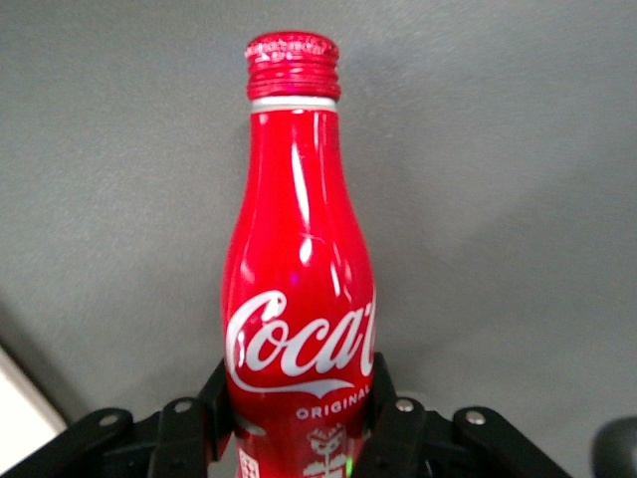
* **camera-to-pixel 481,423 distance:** 9.6 cm
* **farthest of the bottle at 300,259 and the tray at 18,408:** The tray
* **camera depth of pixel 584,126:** 16.3 cm
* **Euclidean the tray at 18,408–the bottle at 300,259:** 18.2 cm
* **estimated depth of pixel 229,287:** 11.1 cm
